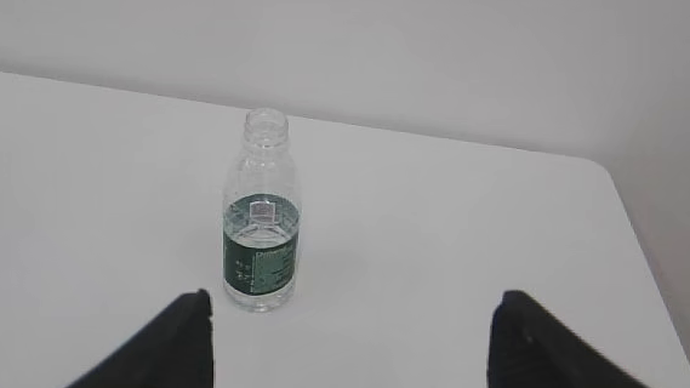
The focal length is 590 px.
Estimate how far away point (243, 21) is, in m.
0.659
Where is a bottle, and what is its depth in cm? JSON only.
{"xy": [261, 215], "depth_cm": 42.2}
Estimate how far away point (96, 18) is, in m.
0.671
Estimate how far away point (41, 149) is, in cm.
59.9
